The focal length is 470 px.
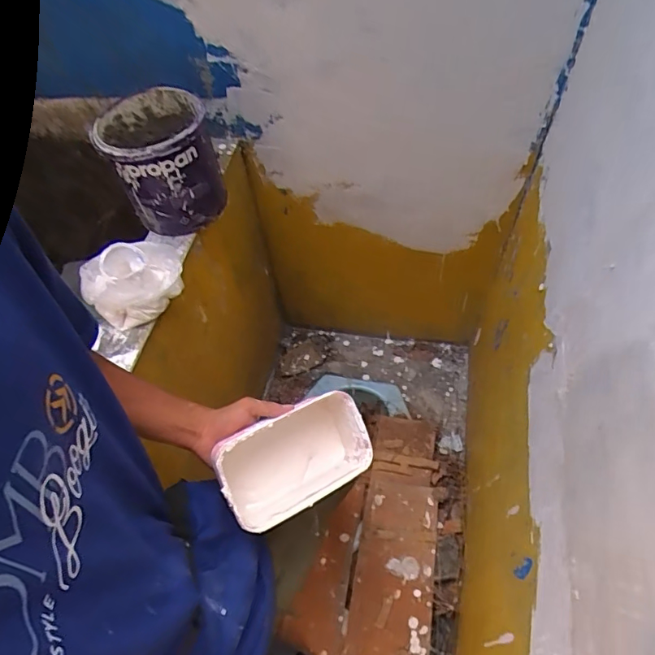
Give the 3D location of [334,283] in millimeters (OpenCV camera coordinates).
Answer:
(21, -132, 1407)

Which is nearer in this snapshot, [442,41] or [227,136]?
[442,41]

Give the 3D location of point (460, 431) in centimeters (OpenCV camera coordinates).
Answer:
(39.1, 30.5, 138.9)

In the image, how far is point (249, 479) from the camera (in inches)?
23.81

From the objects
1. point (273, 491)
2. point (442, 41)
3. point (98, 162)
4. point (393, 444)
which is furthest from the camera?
point (393, 444)

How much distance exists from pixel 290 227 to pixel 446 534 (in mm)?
869

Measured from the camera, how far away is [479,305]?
1.325 meters

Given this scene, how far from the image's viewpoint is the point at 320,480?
2.042 feet

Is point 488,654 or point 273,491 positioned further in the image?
point 488,654

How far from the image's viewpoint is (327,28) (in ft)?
2.990

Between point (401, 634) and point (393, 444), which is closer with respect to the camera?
point (401, 634)

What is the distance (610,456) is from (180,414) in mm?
480

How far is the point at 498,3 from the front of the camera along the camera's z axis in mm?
706

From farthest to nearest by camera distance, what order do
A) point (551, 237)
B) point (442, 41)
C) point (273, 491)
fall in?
point (442, 41)
point (551, 237)
point (273, 491)

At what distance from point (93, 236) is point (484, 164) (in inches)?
40.18

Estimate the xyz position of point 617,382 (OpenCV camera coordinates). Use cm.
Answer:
(30.0, 5.7, 49.0)

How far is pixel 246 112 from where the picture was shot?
3.170ft

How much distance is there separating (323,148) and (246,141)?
0.549 feet

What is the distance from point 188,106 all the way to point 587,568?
2.917 feet

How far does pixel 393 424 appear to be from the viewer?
136.9 cm

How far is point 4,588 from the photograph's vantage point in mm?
238

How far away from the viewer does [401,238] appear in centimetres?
117.2

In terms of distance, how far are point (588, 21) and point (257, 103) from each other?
0.585m
